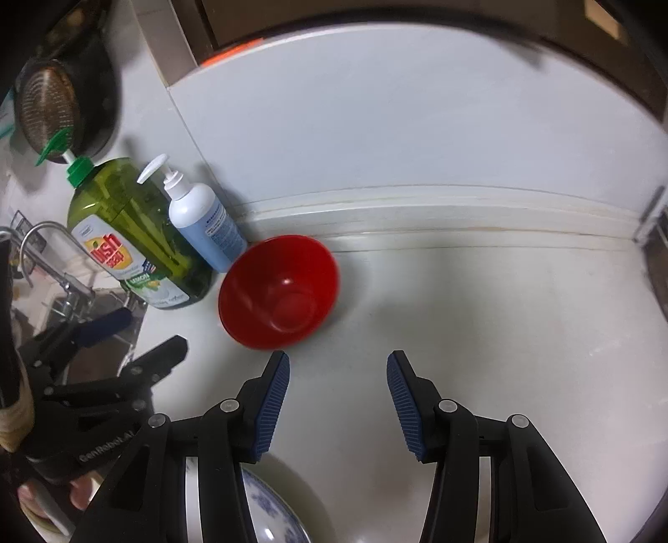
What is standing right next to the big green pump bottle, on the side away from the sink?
A smaller white and blue pump bottle is next to it.
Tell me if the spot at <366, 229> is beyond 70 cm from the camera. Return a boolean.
False
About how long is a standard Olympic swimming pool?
50 metres
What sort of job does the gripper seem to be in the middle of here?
Handling dishes on a kitchen counter
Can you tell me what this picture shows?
A black robotic gripper reaches over a white kitchen counter with a bowl, two pump bottles and part of a patterned dish, near a sink.
